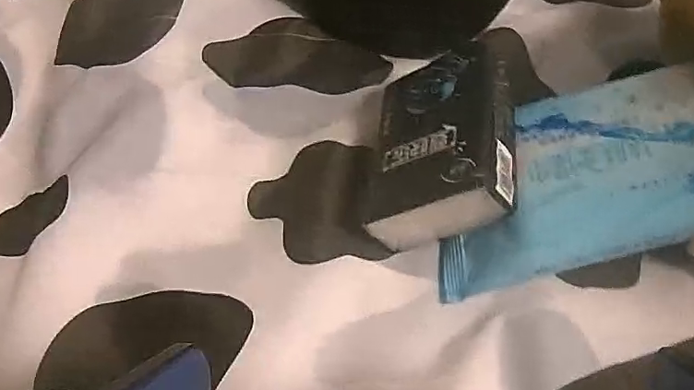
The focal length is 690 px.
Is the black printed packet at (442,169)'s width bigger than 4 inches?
no
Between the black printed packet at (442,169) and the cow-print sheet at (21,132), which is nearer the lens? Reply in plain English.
Out of the cow-print sheet at (21,132) and the black printed packet at (442,169), closest to the camera is the black printed packet.
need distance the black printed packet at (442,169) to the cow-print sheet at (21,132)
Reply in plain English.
The distance from the black printed packet at (442,169) to the cow-print sheet at (21,132) is 190 millimetres.
